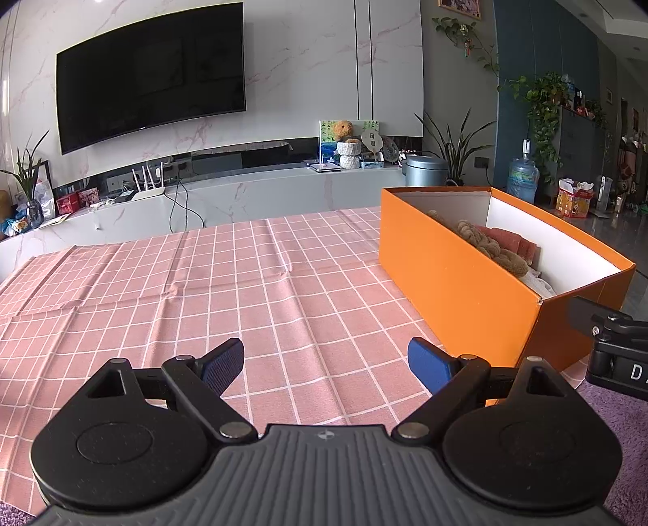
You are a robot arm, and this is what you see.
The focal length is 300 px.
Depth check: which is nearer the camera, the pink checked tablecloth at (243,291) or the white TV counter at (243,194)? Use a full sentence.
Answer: Of the two, the pink checked tablecloth at (243,291) and the white TV counter at (243,194), the one nearest the camera is the pink checked tablecloth.
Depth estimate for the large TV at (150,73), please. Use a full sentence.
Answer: Measured from the camera, the large TV at (150,73) is 1.18m away.
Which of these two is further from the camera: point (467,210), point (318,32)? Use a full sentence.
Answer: Seen from the camera, of point (467,210) and point (318,32) the further one is point (318,32).
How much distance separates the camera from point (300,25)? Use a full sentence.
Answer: The estimated depth of point (300,25) from the camera is 1.34m.
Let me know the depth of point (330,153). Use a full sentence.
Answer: The distance from the camera to point (330,153) comes out to 1.76m.
